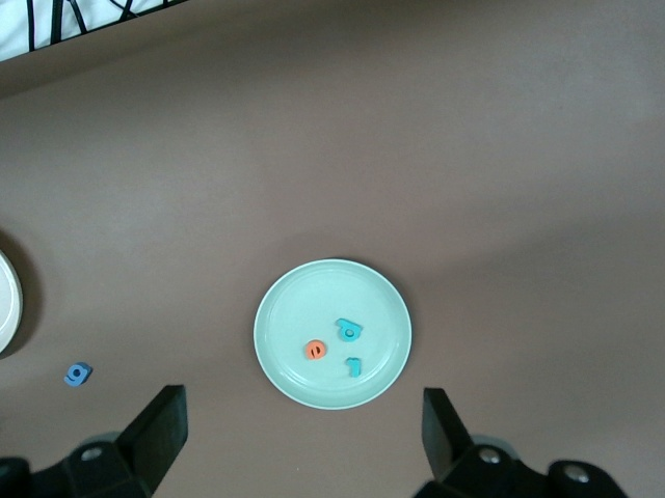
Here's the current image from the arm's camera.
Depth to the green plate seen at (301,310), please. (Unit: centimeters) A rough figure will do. around 52 centimeters
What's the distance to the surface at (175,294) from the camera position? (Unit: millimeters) around 527 millimeters
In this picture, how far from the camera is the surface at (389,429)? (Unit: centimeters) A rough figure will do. around 55 centimeters
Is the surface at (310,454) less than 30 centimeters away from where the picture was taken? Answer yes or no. no
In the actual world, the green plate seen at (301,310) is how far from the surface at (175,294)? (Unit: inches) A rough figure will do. around 7 inches
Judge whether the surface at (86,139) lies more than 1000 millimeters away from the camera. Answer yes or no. no
